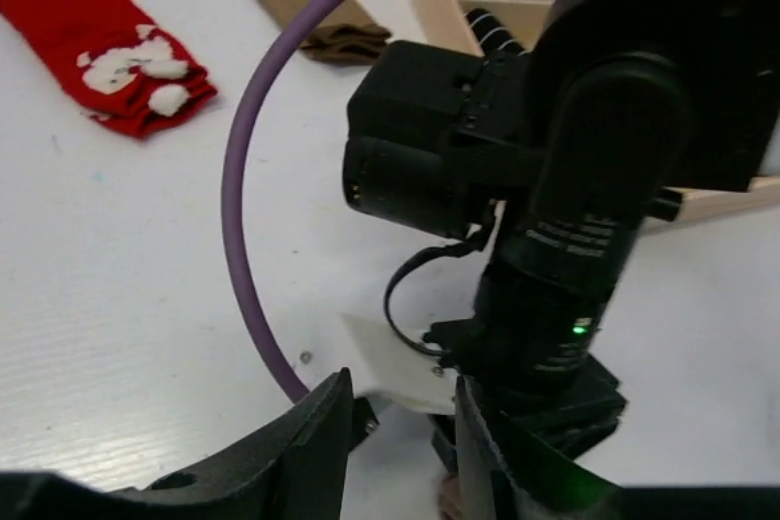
**Camera-to-brown sock located at (347, 39) range, in cm?**
41.0 cm

**State whether the brown sock located at (347, 39) appears left or right of the gripper.**
Left

